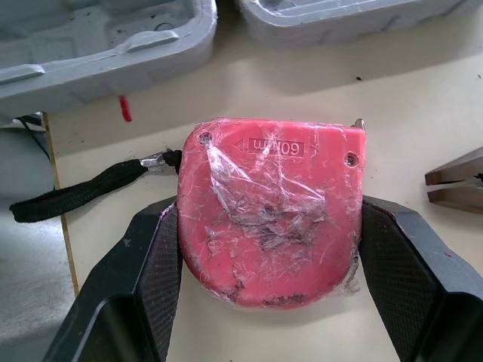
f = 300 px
[request] For a two-finger grasp, how wide is the tape measure? (Unit: cm)
[reply] 5.6 cm
[request] Looking at this photo, what's the depth of the tape measure? (Unit: cm)
[reply] 8.8 cm
